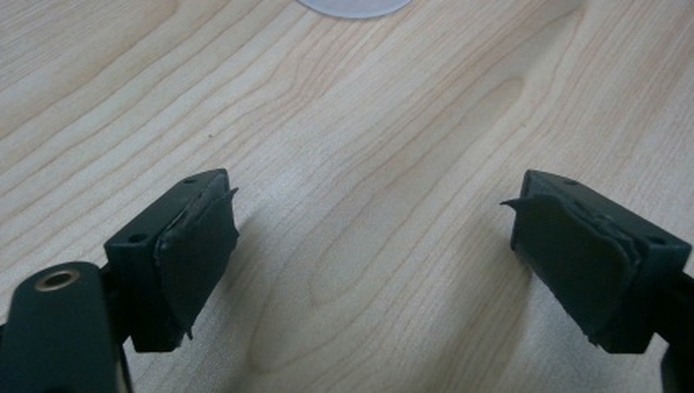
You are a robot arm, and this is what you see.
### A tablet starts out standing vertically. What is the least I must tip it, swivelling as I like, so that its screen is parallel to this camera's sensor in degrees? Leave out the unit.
66

